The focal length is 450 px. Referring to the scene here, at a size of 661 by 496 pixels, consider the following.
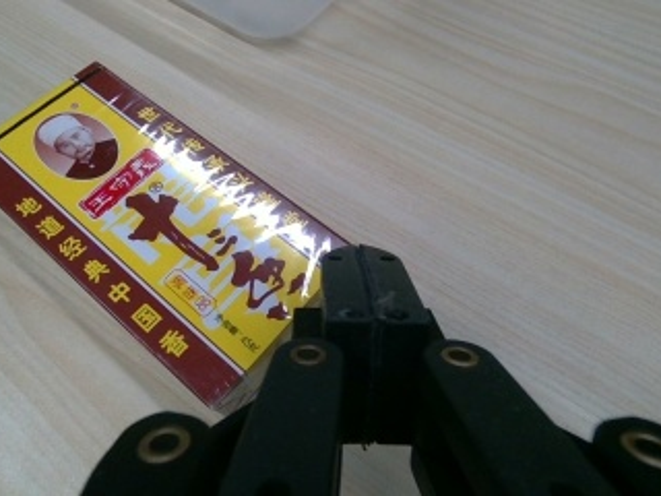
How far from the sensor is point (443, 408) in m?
0.064

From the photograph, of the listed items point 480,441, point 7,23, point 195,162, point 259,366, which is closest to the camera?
point 480,441

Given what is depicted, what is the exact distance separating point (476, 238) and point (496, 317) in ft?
0.095

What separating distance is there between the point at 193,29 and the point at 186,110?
0.162ft

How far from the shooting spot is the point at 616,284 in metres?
0.155

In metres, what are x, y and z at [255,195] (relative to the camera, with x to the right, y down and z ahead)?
(-0.024, -0.016, 0.139)

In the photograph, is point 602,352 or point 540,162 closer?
point 602,352

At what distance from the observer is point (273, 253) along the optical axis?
131 millimetres

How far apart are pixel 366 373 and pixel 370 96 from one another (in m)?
0.142

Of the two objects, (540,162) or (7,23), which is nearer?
(540,162)

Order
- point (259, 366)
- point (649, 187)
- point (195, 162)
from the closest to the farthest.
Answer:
point (259, 366) < point (195, 162) < point (649, 187)

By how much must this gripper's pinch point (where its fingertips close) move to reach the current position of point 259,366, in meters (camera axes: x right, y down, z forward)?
(-0.023, 0.026, 0.009)

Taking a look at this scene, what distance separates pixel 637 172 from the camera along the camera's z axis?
6.96 inches

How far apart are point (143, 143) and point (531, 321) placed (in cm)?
13.9

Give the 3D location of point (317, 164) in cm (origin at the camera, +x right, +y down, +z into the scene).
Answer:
(-0.5, -3.2, 17.2)

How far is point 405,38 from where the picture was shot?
0.207m

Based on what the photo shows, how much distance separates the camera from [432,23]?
0.212m

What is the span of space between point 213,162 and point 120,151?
0.031 meters

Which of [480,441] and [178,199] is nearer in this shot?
[480,441]

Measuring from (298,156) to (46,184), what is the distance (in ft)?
0.284

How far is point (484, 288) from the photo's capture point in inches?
5.98

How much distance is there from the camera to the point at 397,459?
12.8cm

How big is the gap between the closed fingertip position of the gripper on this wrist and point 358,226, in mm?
50

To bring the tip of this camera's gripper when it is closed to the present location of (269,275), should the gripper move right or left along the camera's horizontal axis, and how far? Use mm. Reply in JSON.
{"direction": "left", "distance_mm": 21}

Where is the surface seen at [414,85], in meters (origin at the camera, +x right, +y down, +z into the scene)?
(0.036, -0.069, 0.193)

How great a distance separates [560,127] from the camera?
186 mm

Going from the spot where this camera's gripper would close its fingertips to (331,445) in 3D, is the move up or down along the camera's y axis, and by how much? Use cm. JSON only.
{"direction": "down", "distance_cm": 1.7}
